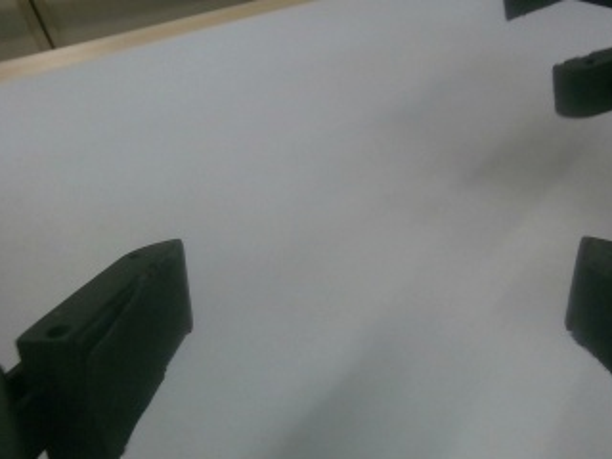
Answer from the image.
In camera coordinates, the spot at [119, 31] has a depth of 1414 mm.
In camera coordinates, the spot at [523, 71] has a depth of 345 mm.
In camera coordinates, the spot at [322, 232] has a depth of 219 mm.
